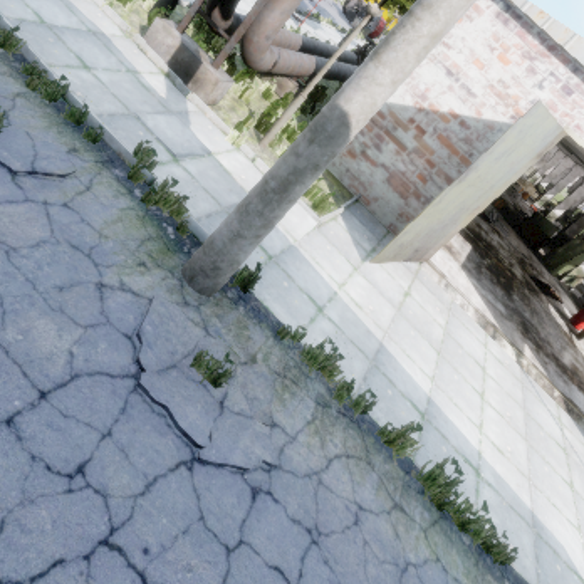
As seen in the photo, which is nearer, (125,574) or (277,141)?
(125,574)

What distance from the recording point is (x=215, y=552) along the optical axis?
4288mm

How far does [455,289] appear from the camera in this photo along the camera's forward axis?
11.9 metres

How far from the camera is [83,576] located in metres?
3.59

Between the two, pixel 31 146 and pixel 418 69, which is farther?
pixel 418 69

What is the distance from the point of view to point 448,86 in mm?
10530

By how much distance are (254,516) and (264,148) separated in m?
7.27

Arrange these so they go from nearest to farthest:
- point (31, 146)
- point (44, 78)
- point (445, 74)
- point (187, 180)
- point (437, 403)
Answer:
point (31, 146) → point (44, 78) → point (187, 180) → point (437, 403) → point (445, 74)

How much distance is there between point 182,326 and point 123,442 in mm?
1472

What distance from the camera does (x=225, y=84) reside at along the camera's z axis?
9690 millimetres

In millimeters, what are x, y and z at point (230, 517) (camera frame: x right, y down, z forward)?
(-477, 1731, 4560)

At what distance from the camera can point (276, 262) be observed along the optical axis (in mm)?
7669

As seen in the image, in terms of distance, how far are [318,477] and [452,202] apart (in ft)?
19.1

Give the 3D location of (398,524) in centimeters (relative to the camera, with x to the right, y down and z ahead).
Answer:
(109, 230, 585)

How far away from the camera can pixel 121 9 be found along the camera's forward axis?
1022 cm

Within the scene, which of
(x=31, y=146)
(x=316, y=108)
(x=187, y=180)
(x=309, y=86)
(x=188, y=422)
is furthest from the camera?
(x=316, y=108)

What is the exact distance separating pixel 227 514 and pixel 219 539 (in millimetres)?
217

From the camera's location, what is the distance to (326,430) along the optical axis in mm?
6034

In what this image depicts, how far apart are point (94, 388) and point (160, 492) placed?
3.09ft

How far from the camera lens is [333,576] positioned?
4.88 meters

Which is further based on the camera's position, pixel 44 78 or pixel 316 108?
pixel 316 108

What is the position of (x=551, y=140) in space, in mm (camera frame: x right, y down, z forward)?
(4922, -2906, 9766)

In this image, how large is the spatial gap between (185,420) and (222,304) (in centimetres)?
168
